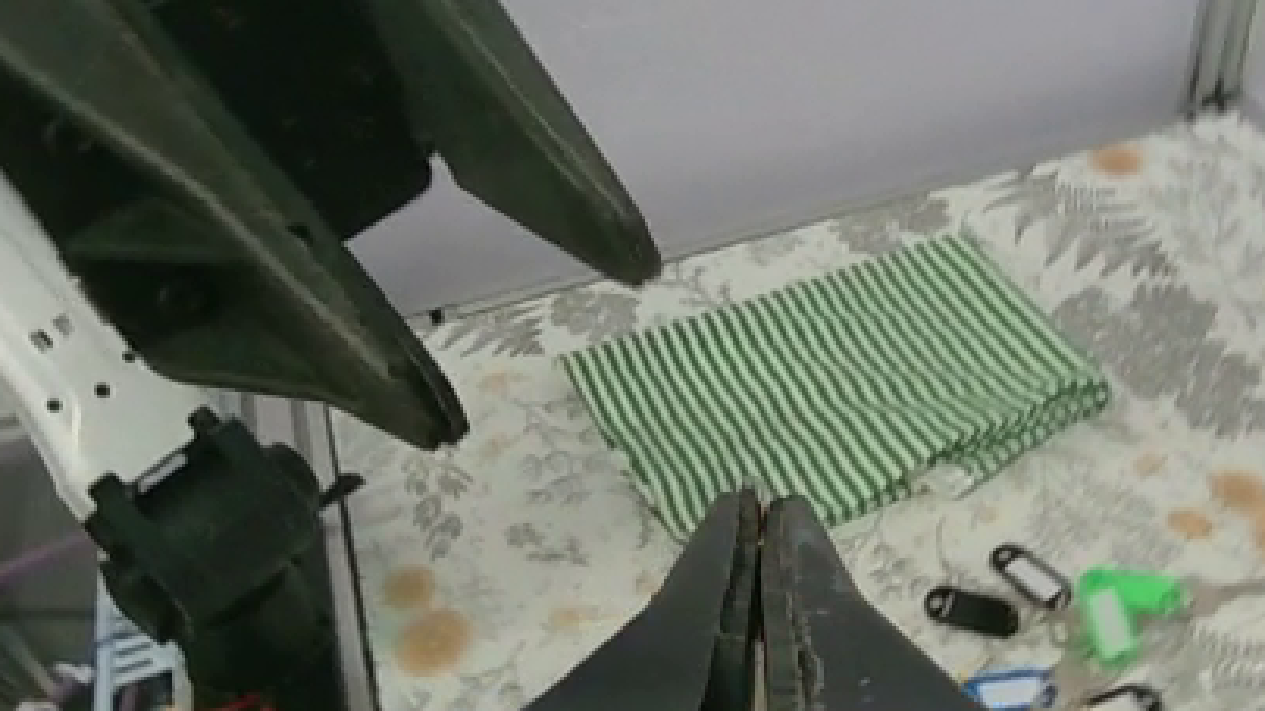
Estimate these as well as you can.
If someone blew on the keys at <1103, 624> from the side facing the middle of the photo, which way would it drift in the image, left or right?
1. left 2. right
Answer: 2
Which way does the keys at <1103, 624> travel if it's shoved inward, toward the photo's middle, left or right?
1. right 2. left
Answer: 2
